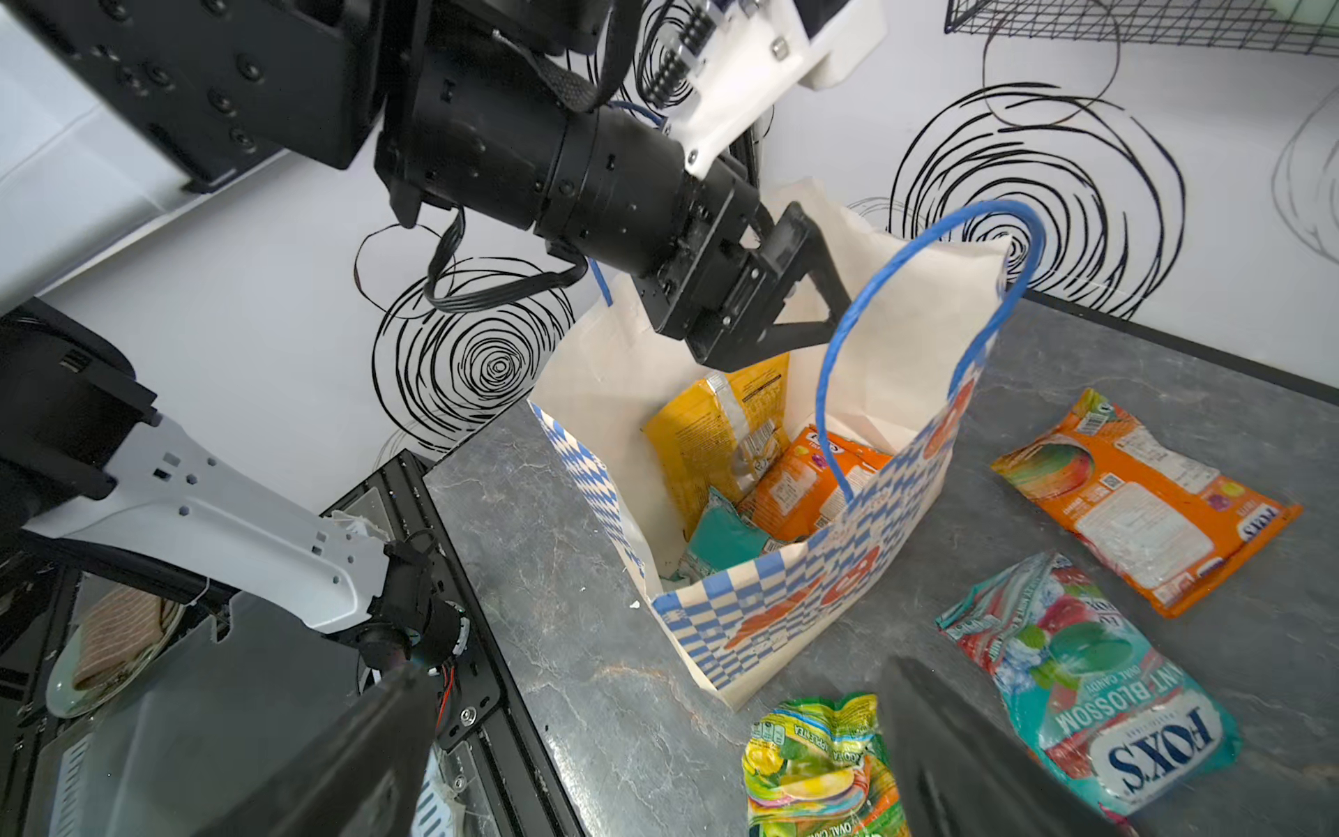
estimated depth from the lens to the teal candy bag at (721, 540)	430 mm
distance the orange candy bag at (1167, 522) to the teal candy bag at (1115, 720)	165 mm
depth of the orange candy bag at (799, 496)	470 mm
